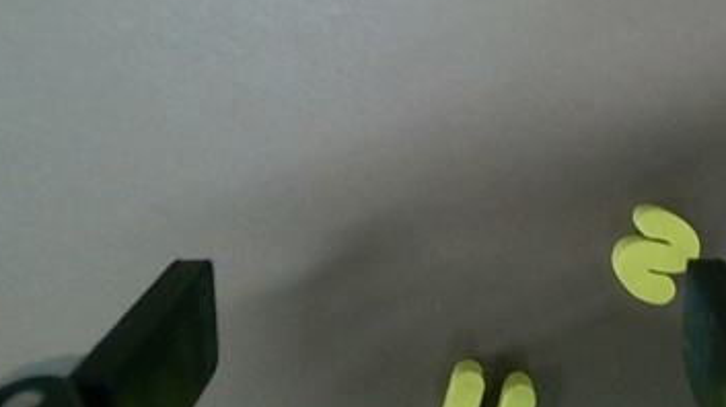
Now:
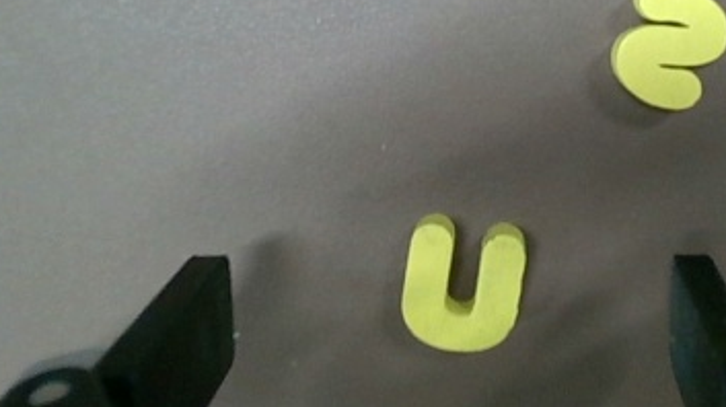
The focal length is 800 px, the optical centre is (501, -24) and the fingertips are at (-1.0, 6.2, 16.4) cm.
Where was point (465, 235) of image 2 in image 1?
[489, 379]
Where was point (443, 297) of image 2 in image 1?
out of view
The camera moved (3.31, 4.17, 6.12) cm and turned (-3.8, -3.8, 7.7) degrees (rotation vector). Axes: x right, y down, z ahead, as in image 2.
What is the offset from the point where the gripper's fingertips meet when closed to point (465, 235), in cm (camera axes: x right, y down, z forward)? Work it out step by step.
In image 1: (489, 379)
Lens distortion: small
With the camera's turn undone = (489, 379) rotated by (3.8, 3.8, -7.7) degrees = (591, 310)
Parallax in x = 591 − 465 = 126 px
Pixels from centre = 591 − 501 = 90 px
Depth = (focal length × move right − pixels from centre × move ahead) / parallax = (800 × 3.31 − 90 × 6.12) / 126 = (2648 − 550.8) / 126 = 2097.2 / 126 = 16.6 cm
Right of the camera = (x − centre x) × depth / focal length = (465 − 501) × 16.6 / 800 = -0.7 cm
Down from the camera = (y − centre y) × depth / focal length = (235 − (-24)) × 16.6 / 800 = 5.4 cm
Offset = (right, down, depth) − fingertips = (-0.7, 5.4, 16.6) − (-1.0, 6.2, 16.4) = (0.3, -0.8, 0.2) cm
Between the fingers? yes
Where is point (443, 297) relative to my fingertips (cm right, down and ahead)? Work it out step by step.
In image 1: out of view, so can't triangulate
Estimated depth ≈ 15.7 cm
Right of the camera = (x − centre x) × depth / focal length = (443 − 501) × 15.7 / 800 = -1.1 cm
Down from the camera = (y − centre y) × depth / focal length = (297 − (-24)) × 15.7 / 800 = 6.3 cm
Offset = (right, down, depth) − fingertips = (-1.1, 6.3, 15.7) − (-1.0, 6.2, 16.4) = (-0.1, 0.1, -0.7) cm
Between the fingers? yes
